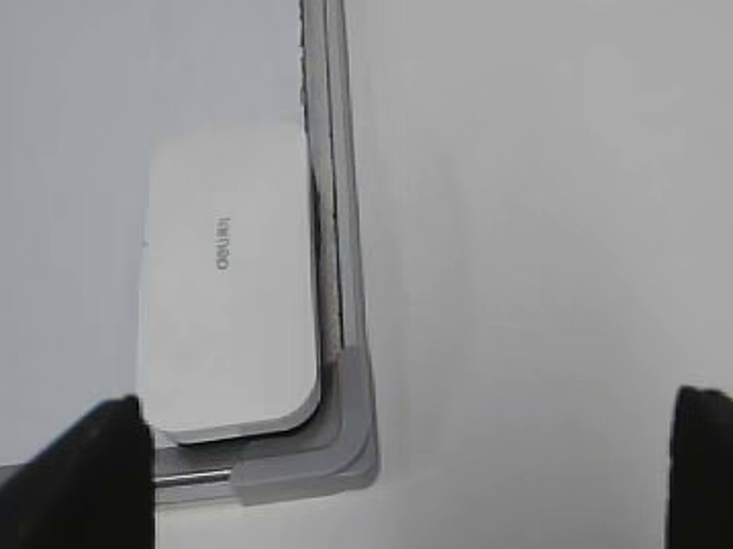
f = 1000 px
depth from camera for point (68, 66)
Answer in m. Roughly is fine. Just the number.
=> 0.48
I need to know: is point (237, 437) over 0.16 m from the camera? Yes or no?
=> Yes
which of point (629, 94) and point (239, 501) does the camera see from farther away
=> point (629, 94)
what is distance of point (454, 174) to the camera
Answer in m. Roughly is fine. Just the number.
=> 0.42
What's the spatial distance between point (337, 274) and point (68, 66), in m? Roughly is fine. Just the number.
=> 0.19
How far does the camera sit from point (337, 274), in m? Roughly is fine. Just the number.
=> 0.39
